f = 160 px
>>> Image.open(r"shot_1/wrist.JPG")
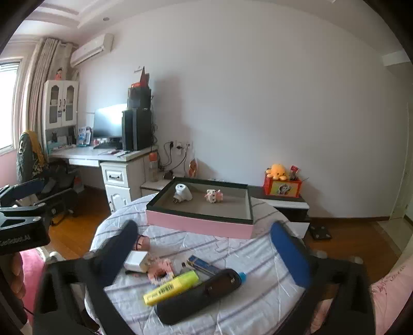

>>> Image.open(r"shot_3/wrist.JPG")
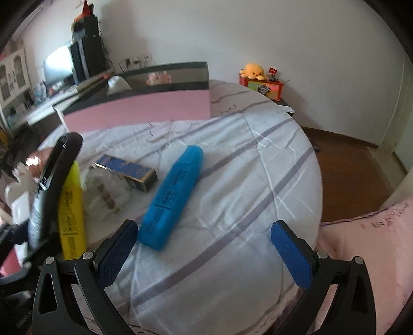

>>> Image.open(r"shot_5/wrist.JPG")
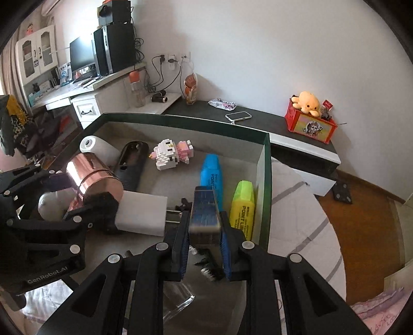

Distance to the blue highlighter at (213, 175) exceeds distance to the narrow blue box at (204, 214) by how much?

0.075 meters.

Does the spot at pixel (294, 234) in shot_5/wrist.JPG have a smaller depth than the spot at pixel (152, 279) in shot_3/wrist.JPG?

Nope.

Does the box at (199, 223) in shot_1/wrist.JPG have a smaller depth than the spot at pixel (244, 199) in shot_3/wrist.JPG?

Nope.

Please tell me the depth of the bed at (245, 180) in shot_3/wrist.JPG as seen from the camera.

0.136 meters.

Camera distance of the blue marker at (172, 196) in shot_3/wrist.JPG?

0.114 meters.

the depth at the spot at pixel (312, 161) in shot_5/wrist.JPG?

0.807 meters.

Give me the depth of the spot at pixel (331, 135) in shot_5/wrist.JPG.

0.741 meters.

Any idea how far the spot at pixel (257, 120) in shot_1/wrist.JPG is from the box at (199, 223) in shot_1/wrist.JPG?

1.200 meters.

